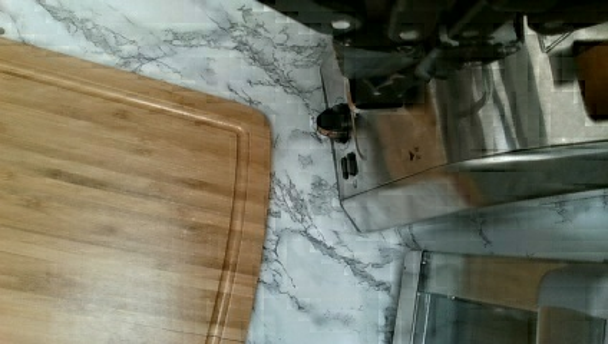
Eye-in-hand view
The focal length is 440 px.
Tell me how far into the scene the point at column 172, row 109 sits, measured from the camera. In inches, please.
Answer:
12.8
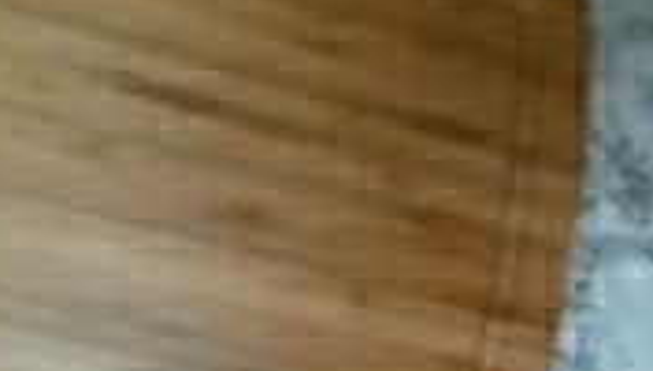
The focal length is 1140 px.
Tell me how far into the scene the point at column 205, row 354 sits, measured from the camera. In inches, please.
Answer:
13.8
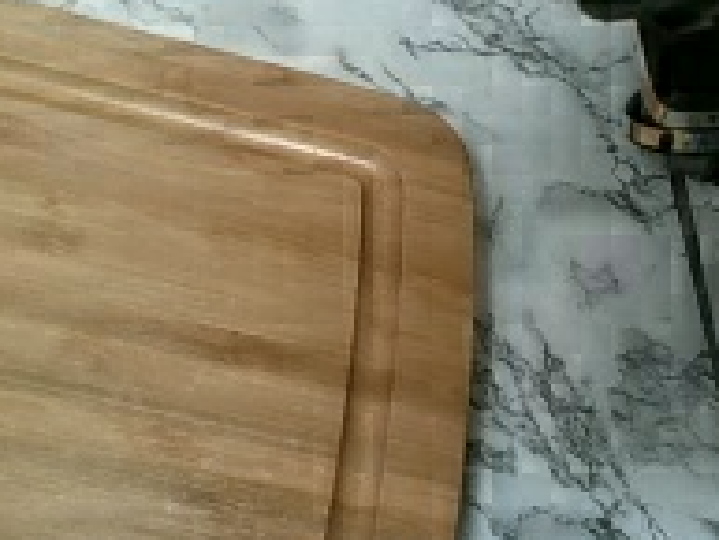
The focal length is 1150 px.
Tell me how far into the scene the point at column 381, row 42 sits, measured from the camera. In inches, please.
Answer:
11.7
